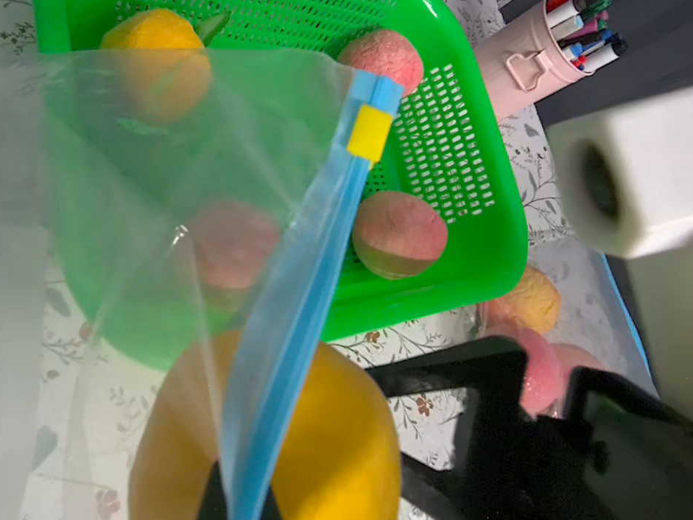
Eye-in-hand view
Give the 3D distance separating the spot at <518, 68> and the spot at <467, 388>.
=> 482 millimetres
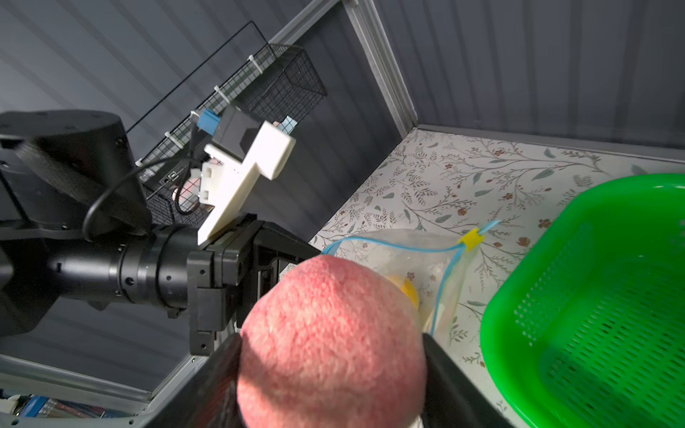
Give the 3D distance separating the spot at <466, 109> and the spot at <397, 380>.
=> 615 millimetres
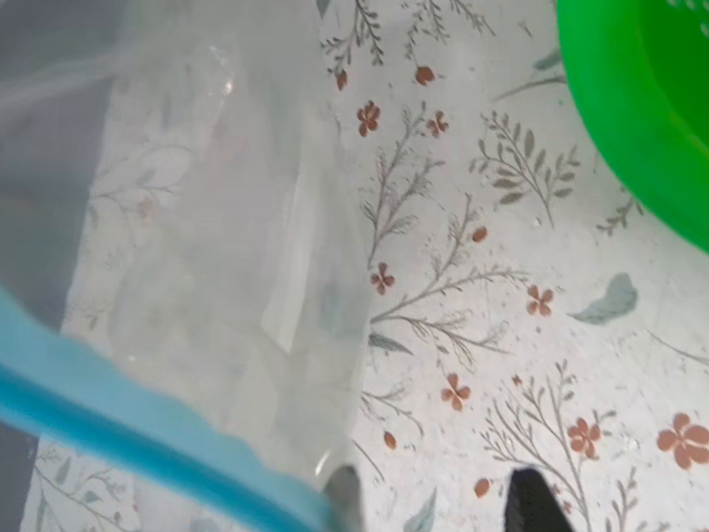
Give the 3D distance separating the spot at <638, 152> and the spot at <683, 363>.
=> 107 millimetres
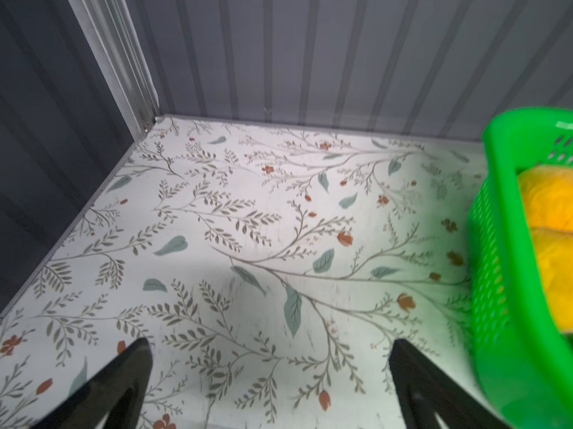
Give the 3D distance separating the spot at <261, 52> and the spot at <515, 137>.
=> 295 millimetres
